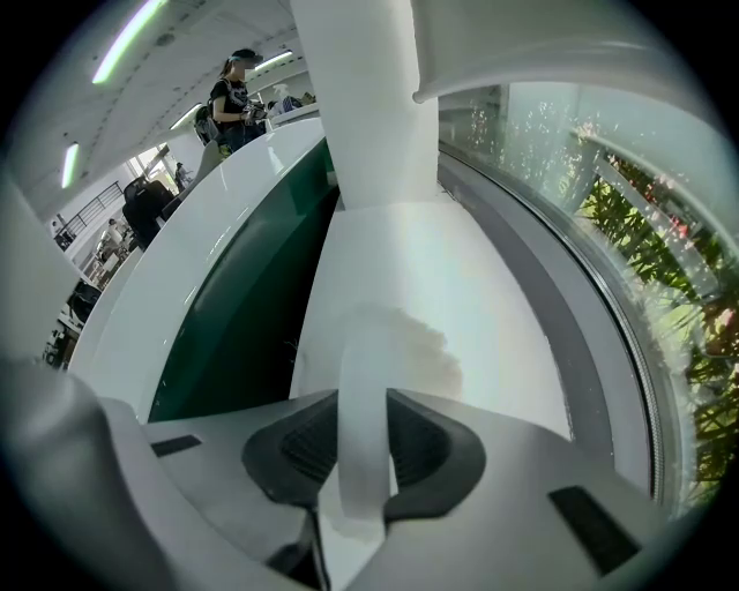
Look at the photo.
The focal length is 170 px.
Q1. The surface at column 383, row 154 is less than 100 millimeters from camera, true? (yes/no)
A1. No.

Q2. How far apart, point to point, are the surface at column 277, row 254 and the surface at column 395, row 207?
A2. 231 millimeters.

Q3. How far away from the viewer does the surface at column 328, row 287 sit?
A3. 218 millimeters.

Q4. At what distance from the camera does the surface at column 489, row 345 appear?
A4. 140 millimeters.

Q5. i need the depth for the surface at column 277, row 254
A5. 258 millimeters.

